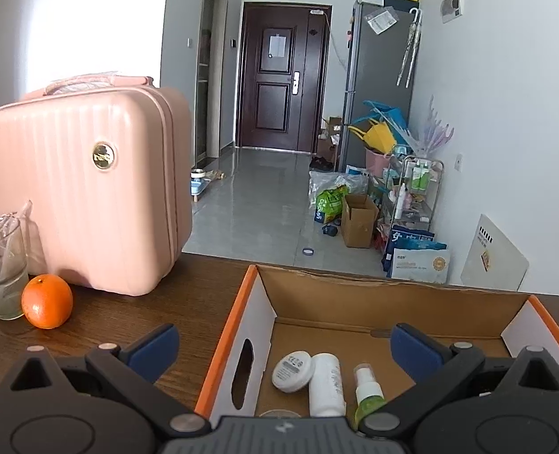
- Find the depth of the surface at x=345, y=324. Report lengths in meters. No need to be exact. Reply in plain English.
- The distance from the camera to the surface at x=345, y=324 is 0.35 meters.
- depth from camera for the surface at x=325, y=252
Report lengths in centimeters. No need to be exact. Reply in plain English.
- The camera sees the surface at x=325, y=252 at a depth of 211 centimeters.
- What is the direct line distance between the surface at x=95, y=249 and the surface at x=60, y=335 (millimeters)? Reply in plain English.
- Between the surface at x=95, y=249 and the surface at x=60, y=335, the distance is 106 millimeters.
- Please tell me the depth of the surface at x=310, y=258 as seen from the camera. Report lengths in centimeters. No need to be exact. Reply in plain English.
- The surface at x=310, y=258 is at a depth of 204 centimeters.
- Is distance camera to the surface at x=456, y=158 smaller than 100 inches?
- Yes.
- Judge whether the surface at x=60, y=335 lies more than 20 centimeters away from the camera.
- Yes.
